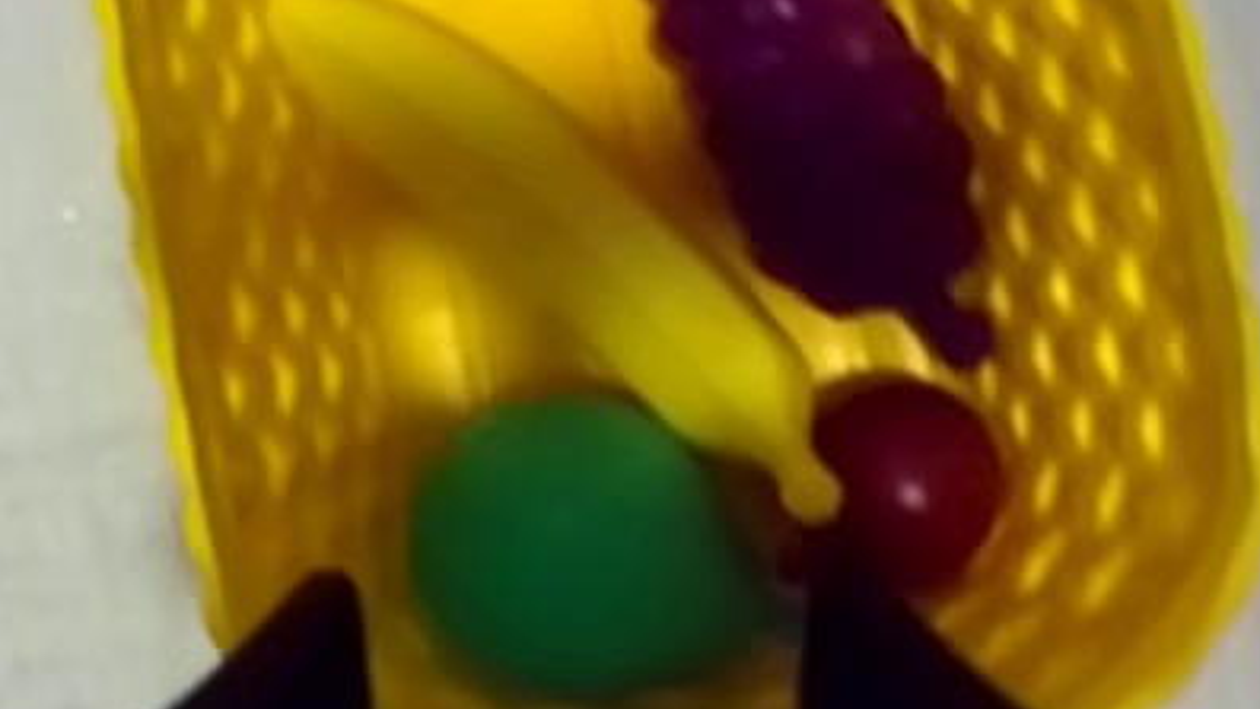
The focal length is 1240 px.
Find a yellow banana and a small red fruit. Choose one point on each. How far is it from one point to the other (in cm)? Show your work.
Yellow banana: pixel (558, 236), depth ~ 24.9 cm
Small red fruit: pixel (921, 481), depth ~ 24.7 cm
Offset across the image ~ 8.9 cm
Depth offset = 24.9 - 24.7 = 0.2 cm
Distance = sqrt(offset across the image**2 + depth offset**2) = sqrt(8.9**2 + 0.2**2) = 8.9 cm
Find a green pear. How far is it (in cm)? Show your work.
Position in the image: (580, 542)
Edges: (408, 548), (752, 548)
Apparent size = 752 - 408 = 344 px
Physical size ~ 6.6 cm
Depth = focal length * physical size / apparent size = 1240 * 6.6 / 344 = 23.8 cm
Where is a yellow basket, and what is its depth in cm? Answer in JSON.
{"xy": [1124, 306], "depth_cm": 23.5}
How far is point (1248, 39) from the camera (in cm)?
30.3
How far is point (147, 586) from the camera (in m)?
0.281
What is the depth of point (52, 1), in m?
0.281
